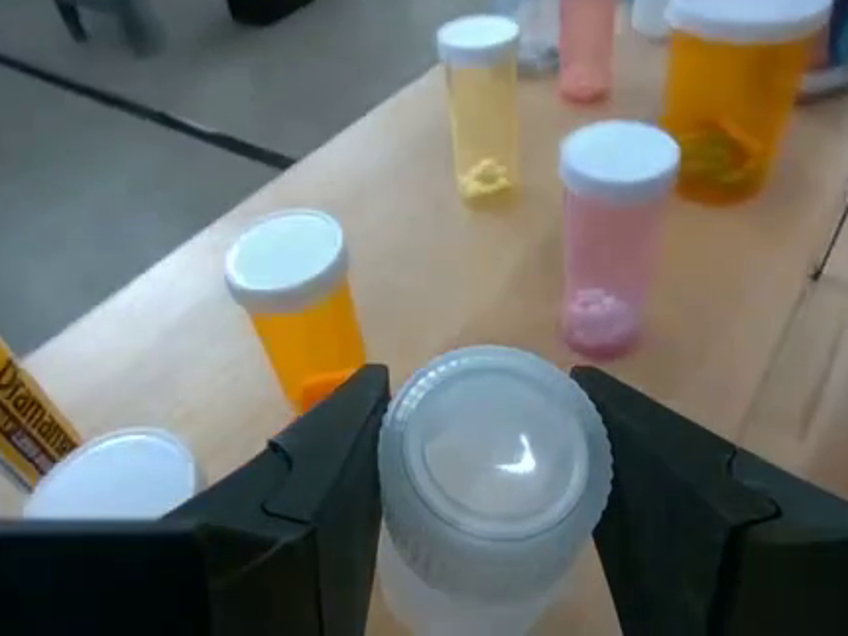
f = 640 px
Find how much the white cap @ (740, 2) is above or below the end effector axis, per the wrist camera. Up 0.071 m
Is the gripper more to the left than the white cap @ (740, 2) is? Yes
how far is the white cap @ (740, 2) in front of gripper along the direction its pointing 0.116 m
